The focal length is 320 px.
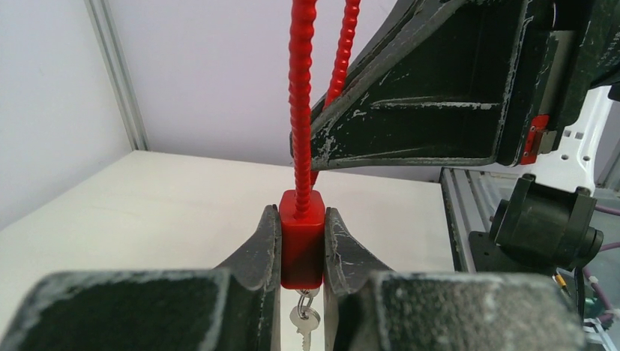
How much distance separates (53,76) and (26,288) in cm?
38.7

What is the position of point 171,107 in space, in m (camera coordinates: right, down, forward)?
(-0.320, -0.157, 0.742)

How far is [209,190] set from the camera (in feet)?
2.036

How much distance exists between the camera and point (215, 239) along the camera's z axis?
49.7 centimetres

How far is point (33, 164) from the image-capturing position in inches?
22.85

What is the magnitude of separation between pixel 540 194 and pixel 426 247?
0.625 feet

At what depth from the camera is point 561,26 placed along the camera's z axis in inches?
4.31

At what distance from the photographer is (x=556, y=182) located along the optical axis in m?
0.326

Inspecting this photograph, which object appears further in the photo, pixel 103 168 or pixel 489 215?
pixel 103 168

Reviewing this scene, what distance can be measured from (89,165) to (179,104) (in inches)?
9.07

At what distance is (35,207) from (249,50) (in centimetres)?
49.6

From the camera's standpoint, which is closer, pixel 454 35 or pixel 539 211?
pixel 454 35

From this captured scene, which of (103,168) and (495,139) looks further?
(103,168)

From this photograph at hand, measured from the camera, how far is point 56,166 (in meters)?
0.623

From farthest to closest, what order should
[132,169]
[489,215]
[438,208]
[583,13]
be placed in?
[132,169]
[438,208]
[489,215]
[583,13]

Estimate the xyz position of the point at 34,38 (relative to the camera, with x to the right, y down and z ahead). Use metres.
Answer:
(-0.475, -0.236, 0.553)

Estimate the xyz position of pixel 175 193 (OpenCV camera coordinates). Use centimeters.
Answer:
(-25.6, 3.3, 61.5)

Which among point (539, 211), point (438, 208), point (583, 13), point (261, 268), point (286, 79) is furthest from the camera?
point (286, 79)

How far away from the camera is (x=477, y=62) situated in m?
0.120

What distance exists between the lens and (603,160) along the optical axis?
0.603 metres

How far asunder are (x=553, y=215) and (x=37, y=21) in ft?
2.654

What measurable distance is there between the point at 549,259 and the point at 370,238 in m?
0.235

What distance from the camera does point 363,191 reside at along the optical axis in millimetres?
617
